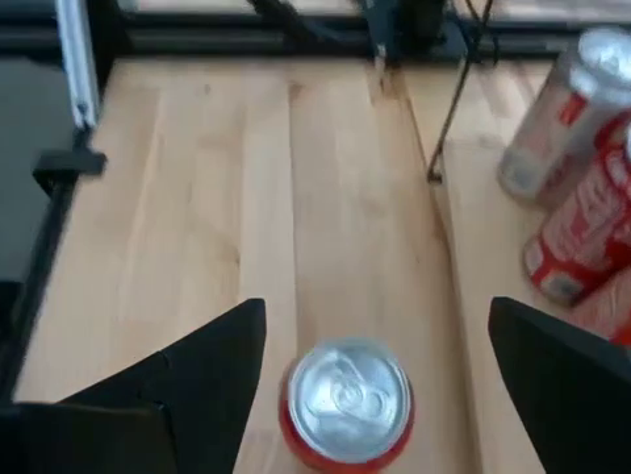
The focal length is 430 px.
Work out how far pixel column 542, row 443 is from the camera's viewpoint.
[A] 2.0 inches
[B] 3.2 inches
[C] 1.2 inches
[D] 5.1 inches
[B]
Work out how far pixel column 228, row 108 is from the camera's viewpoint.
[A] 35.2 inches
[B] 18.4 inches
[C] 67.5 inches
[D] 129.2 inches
[B]
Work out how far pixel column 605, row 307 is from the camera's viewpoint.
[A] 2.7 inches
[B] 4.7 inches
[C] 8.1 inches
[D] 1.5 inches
[C]
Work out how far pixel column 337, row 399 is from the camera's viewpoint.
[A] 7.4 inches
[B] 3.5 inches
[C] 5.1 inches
[A]
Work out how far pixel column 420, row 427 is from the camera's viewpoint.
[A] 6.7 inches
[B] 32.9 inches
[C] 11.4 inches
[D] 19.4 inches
[C]
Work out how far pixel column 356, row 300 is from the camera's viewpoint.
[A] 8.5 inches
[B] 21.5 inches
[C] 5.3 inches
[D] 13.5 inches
[D]
